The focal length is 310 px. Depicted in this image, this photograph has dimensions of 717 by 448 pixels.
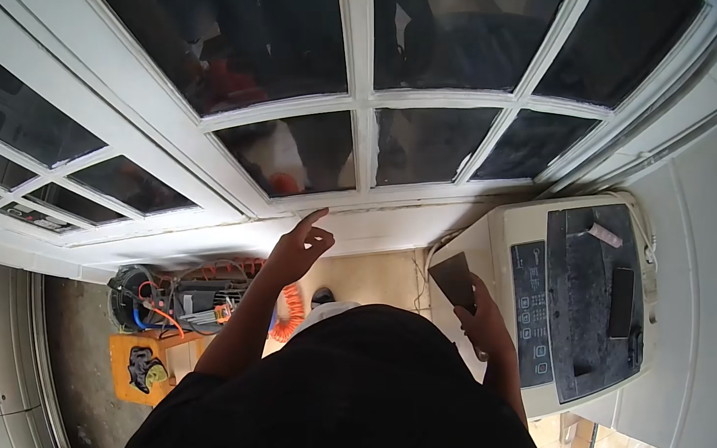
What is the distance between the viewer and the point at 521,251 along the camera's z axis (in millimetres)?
594

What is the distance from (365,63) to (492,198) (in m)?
0.588

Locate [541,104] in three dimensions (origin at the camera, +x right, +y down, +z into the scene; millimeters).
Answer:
(281, -181, 375)

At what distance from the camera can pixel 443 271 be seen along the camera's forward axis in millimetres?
522

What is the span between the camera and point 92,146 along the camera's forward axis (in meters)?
0.334

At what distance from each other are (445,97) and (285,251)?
330 millimetres

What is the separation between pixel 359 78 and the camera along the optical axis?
324 mm

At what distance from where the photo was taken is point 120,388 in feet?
2.530

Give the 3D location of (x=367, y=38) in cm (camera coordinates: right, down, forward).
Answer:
(1.3, -18.5, 26.3)

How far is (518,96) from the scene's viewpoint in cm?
36.1

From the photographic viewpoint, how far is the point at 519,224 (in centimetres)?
60.6

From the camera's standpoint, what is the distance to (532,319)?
55.3 cm

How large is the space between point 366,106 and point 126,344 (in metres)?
1.138

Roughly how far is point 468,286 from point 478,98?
0.309 m

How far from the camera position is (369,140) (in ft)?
1.556

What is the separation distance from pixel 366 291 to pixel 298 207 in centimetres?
74.8

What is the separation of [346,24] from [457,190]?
0.551 metres

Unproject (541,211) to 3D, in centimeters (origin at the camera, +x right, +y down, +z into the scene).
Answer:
(41.2, -3.3, 59.4)
